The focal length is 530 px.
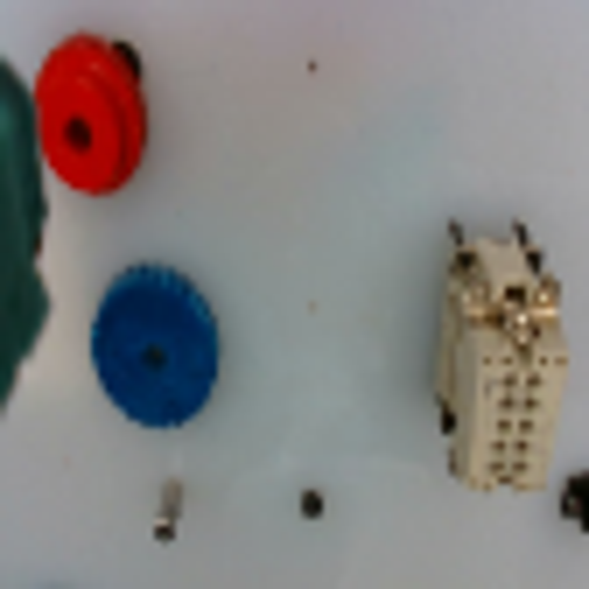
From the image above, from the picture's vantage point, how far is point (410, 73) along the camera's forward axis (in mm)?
255

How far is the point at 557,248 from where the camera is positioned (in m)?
0.280

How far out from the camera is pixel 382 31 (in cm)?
25.1

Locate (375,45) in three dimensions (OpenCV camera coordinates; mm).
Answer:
(41, -130, 254)

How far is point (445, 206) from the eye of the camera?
0.276 metres

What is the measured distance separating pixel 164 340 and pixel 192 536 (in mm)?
163

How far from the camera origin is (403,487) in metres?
0.325

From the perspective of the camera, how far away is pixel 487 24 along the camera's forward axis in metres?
0.243

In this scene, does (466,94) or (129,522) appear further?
(129,522)

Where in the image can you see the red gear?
(87,108)

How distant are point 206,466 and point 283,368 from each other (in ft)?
0.309

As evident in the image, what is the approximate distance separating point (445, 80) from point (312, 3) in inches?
3.17

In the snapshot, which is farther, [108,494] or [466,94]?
[108,494]

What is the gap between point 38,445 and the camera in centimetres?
36.2

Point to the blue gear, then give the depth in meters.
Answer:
[157, 340], 0.308 meters

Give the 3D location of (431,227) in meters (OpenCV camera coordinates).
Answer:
(0.073, -0.038, 0.281)

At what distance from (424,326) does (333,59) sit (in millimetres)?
157

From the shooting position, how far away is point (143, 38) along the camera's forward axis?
270 mm
